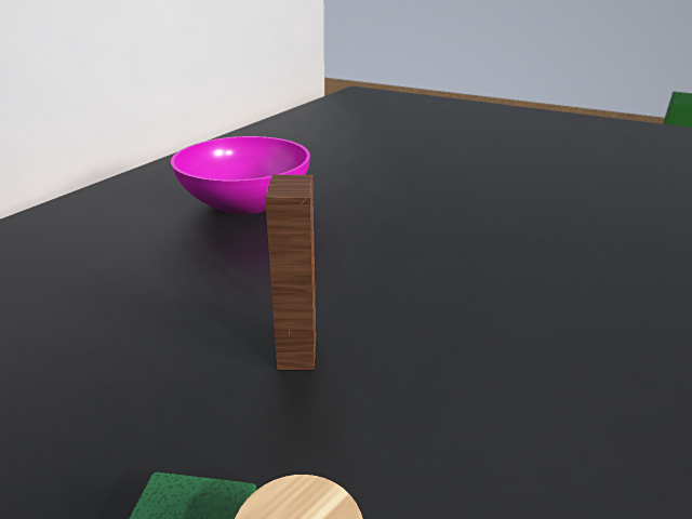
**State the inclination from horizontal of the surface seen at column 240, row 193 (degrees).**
69

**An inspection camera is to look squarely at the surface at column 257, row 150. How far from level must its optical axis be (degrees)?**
23

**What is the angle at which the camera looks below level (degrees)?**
30

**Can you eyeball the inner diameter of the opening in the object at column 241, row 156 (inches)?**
6.1

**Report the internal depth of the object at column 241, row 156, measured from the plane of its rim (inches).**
2.1

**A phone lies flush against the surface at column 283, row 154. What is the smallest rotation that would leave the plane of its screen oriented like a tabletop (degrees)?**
68

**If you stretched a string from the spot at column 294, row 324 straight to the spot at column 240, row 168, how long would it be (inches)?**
15.0

